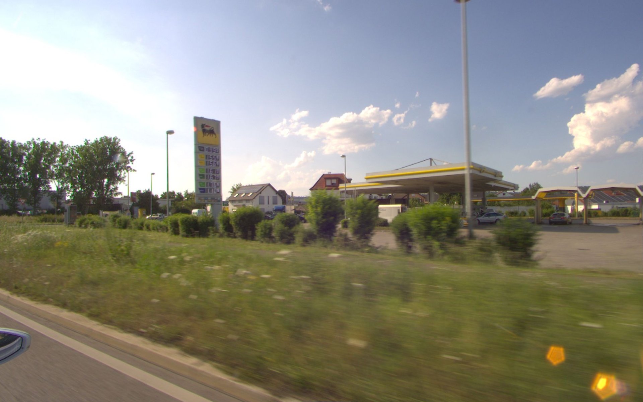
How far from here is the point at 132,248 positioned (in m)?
7.93

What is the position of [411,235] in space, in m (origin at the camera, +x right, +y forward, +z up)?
(2.93, 10.70, -0.87)

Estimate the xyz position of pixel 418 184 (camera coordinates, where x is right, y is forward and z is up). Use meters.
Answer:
(12.33, 41.78, 2.74)

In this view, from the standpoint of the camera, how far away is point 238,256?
25.4ft

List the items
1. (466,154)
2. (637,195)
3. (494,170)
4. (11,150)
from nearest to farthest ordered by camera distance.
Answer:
(466,154) → (494,170) → (637,195) → (11,150)

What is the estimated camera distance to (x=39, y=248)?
886 cm

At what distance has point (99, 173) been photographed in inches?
2775

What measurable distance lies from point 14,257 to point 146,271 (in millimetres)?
5954

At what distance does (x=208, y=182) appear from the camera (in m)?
19.8

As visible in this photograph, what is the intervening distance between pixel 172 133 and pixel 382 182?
23048 mm

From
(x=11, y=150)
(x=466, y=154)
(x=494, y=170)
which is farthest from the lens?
(x=11, y=150)

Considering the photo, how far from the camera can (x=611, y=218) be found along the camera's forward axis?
51.3 metres

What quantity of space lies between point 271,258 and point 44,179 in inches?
3754

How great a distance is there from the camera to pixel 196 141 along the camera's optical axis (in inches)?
761

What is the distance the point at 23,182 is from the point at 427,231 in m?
96.2

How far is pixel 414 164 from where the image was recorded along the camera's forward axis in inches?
1480

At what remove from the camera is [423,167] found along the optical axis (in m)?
32.0

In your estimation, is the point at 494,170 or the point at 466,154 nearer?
the point at 466,154

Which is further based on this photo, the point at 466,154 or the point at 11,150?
the point at 11,150

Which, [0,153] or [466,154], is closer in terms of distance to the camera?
[466,154]

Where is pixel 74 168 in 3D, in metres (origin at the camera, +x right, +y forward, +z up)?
(-54.53, 72.52, 8.25)

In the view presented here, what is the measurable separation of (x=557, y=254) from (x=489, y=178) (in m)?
19.3

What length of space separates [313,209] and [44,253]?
859 centimetres
